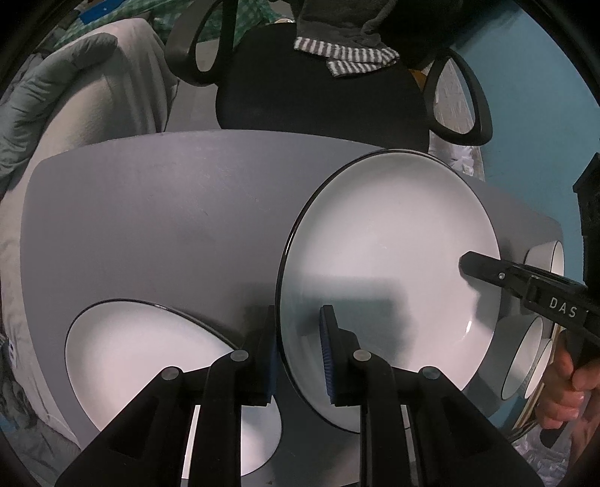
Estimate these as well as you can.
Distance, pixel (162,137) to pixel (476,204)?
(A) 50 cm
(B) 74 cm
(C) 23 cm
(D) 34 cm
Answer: (C)
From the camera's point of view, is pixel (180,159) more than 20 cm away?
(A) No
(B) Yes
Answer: (A)
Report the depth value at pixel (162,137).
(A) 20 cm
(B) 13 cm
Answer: (B)
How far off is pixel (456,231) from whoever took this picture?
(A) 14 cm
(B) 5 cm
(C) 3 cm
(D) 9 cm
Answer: (A)
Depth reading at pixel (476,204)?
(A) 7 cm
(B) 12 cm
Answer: (B)
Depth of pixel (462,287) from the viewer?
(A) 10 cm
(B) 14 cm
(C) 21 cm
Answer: (B)
